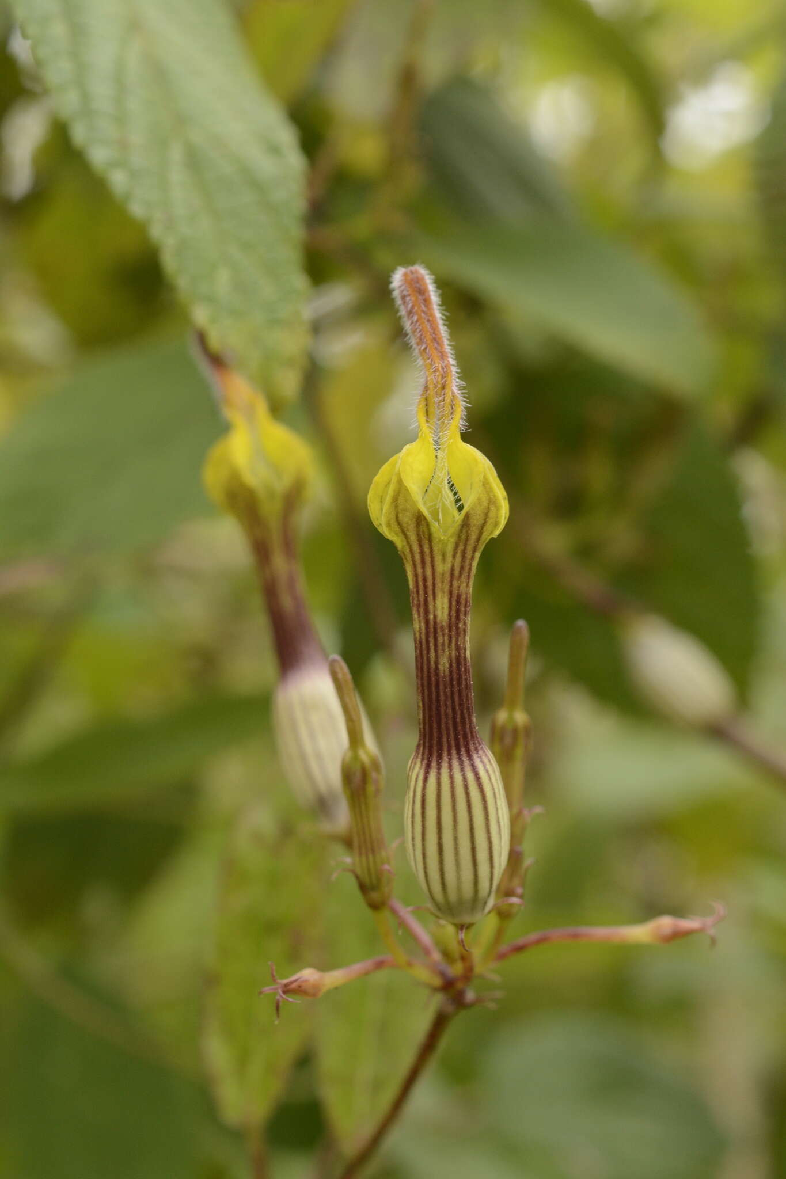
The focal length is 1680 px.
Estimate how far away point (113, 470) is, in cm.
20.7
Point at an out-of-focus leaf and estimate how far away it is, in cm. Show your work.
Position in the image: (247, 955)
Edge pixels: (240, 1125), (281, 823)
Size in the image = √((281 − 240)² + (1125 − 823)²) = 305 px
Real size ≈ 2.8 cm
Distance from the camera = focal length × real size ÷ size in the image = 1680 × 2.8 ÷ 305 = 15.4 cm
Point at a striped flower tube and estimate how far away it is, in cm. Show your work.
Position in the image: (440, 582)
Edge pixels: (421, 266), (463, 922)
Size in the image = √((463 − 421)² + (922 − 266)²) = 657 px
Real size ≈ 4.7 cm
Distance from the camera = focal length × real size ÷ size in the image = 1680 × 4.7 ÷ 657 = 12.0 cm
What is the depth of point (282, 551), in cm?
14.6
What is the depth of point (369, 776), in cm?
12.5
